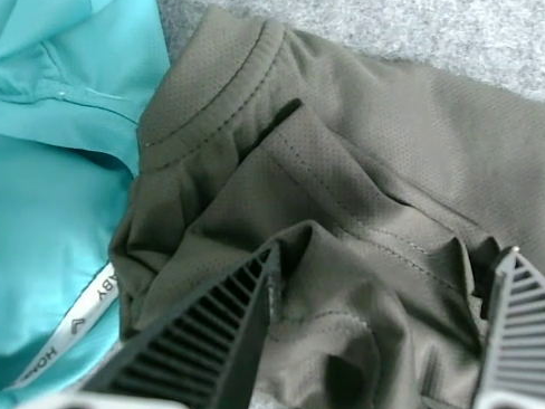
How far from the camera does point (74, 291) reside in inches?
6.65

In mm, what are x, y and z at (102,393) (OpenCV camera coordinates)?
(-26, 29, 80)

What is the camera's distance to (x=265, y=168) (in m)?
0.151

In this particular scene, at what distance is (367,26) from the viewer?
7.22 inches

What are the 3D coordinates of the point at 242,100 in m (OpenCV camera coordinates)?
(-0.009, -0.030, 0.145)

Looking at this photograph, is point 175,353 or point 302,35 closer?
point 175,353

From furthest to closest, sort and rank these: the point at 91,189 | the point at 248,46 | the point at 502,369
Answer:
the point at 91,189 > the point at 248,46 > the point at 502,369

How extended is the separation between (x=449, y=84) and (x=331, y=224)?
0.240ft

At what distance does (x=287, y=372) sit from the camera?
0.154 metres

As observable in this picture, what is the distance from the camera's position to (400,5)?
184mm

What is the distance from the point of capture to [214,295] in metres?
0.110

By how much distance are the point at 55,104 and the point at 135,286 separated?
6.2 centimetres

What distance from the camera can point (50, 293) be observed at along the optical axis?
16.7 centimetres

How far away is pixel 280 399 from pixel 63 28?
5.37 inches

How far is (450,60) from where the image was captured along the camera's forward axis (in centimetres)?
18.2

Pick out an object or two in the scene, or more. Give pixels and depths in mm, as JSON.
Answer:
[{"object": "collar", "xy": [211, 94], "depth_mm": 144}, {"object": "teal shirt", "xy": [39, 195], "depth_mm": 163}]

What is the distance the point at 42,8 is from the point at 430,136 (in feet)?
0.438

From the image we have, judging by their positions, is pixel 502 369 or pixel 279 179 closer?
pixel 502 369
